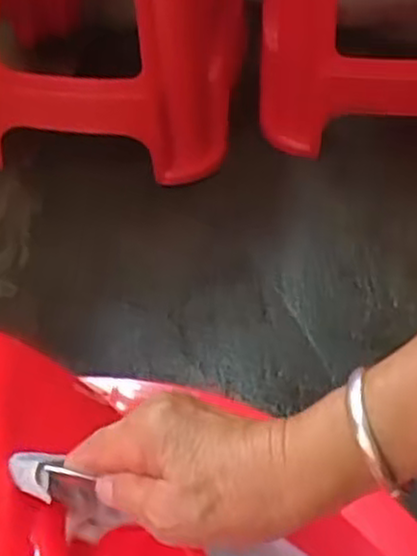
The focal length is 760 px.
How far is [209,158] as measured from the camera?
1.028 m

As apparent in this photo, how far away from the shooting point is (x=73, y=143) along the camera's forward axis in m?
0.998

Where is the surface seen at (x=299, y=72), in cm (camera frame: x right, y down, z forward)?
(12.1, -27.4, 99.4)

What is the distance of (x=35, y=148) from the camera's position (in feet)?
3.308

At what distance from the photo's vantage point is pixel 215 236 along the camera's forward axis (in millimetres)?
1018

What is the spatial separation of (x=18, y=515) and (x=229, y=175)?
0.715 meters

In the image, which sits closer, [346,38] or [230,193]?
[230,193]

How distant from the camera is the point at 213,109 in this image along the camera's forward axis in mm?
1009

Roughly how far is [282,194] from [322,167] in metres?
0.066

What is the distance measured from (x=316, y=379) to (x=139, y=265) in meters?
0.257

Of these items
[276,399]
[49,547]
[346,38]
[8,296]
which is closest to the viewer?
[49,547]

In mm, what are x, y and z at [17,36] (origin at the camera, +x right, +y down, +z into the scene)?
(-318, -402, 1222)

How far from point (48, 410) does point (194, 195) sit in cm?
58.5

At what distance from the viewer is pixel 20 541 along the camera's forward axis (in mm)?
381

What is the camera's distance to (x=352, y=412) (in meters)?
0.352

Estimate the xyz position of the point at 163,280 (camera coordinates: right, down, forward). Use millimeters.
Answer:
(-56, 3, 934)

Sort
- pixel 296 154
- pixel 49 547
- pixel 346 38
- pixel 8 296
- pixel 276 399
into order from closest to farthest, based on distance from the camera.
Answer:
pixel 49 547 < pixel 276 399 < pixel 8 296 < pixel 296 154 < pixel 346 38

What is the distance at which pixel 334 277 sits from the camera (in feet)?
3.036

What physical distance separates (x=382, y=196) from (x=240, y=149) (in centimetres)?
20.6

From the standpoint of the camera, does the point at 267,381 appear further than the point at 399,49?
No

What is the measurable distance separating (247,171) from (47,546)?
72.9 centimetres

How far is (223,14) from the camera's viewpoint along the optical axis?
0.976 meters

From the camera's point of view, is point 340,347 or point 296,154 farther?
point 296,154
